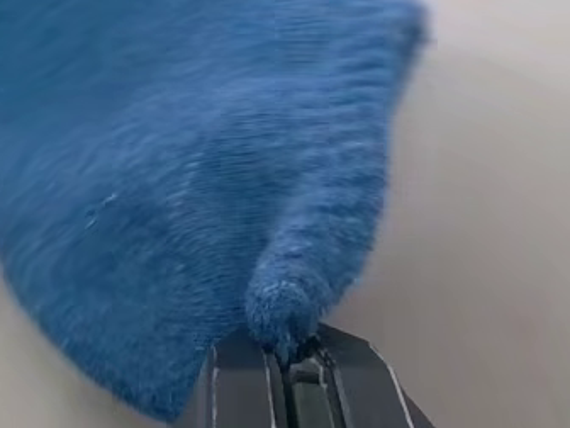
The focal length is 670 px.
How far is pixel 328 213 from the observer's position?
0.096m

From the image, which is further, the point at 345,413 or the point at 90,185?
the point at 90,185

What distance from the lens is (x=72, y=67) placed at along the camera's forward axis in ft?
0.440

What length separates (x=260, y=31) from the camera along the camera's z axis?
0.423ft

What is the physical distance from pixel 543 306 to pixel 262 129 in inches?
1.99

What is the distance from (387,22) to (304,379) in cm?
6.8

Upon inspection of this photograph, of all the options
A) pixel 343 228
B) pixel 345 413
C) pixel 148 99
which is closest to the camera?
pixel 345 413

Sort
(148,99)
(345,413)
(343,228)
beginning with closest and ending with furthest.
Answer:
(345,413), (343,228), (148,99)

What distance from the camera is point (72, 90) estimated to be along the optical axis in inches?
5.15

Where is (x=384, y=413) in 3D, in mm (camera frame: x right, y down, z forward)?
(10, 21, 70)

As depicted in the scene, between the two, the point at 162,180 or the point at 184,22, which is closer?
the point at 162,180

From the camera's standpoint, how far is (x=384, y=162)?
0.103 metres

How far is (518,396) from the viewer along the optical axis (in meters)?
0.095

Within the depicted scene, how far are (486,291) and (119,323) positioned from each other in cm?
5.6

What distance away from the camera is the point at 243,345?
0.278ft

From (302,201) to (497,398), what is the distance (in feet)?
0.127

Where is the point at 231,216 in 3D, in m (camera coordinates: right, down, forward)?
(-0.008, 0.001, 0.102)

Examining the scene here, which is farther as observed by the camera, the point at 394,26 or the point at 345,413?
the point at 394,26

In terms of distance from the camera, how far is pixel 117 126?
0.121 m

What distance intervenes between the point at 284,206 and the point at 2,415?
5.9 centimetres

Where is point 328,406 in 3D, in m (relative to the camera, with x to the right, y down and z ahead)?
(0.005, 0.021, 0.071)

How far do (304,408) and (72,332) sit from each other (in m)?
0.047

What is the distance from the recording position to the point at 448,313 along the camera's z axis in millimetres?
103
